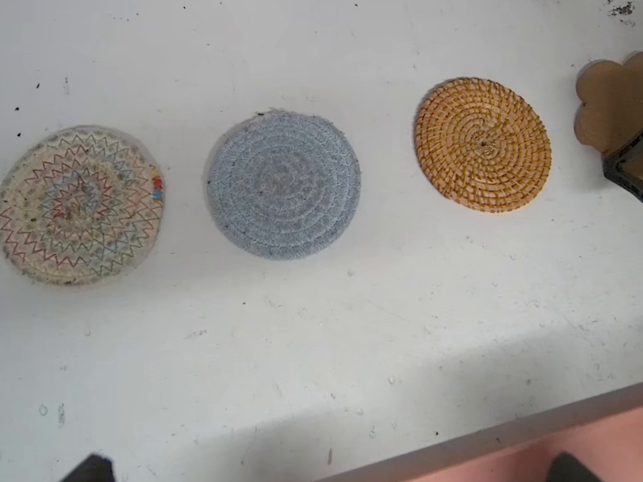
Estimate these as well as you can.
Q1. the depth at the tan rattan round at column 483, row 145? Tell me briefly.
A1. The depth is 34.2 cm.

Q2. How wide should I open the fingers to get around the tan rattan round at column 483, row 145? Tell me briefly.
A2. 11.0 cm, roughly.

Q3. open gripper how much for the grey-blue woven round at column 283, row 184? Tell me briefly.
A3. Close to 10.9 cm.

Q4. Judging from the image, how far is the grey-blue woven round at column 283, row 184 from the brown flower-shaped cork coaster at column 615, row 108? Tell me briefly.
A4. approx 27.8 cm

